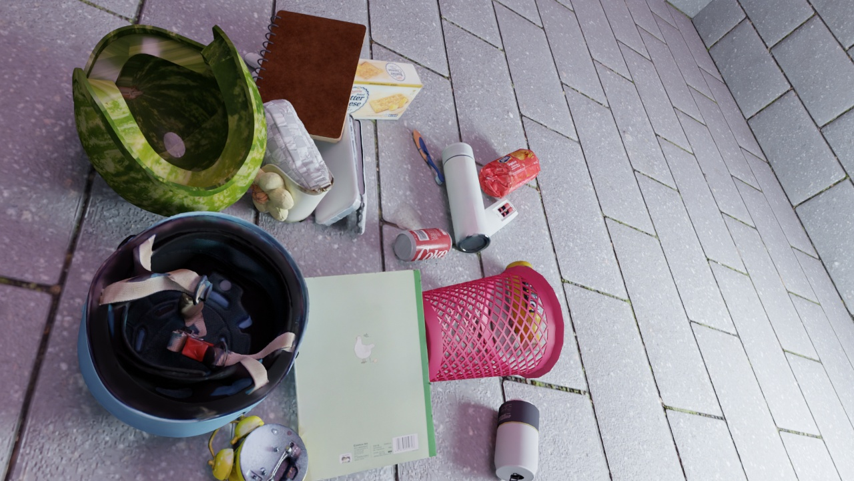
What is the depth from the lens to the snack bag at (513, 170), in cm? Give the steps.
Edge pixels: (481, 188), (536, 156)
Actual size across the line of sight: about 13.8 cm
Size in the image = sqrt((536 - 481)^2 + (188 - 156)^2) = 64 px
Focal length: about 610 px
Depth = focal length * actual size / size in the image = 610 * 13.8 / 64 = 131.5 cm
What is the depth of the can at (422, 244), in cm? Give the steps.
Edge pixels: (393, 247), (451, 241)
Actual size across the line of sight: about 10.2 cm
Size in the image = sqrt((451 - 393)^2 + (247 - 241)^2) = 58 px
Depth = focal length * actual size / size in the image = 610 * 10.2 / 58 = 107.3 cm
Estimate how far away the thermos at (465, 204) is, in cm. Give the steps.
Edge pixels: (457, 142), (473, 253)
Actual size across the line of sight: about 21.7 cm
Size in the image = sqrt((473 - 457)^2 + (253 - 142)^2) = 112 px
Depth = focal length * actual size / size in the image = 610 * 21.7 / 112 = 118.2 cm
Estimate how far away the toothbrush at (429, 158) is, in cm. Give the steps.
Edge pixels: (413, 130), (442, 184)
Actual size across the line of sight: about 12.5 cm
Size in the image = sqrt((442 - 413)^2 + (184 - 130)^2) = 61 px
Depth = focal length * actual size / size in the image = 610 * 12.5 / 61 = 125.0 cm
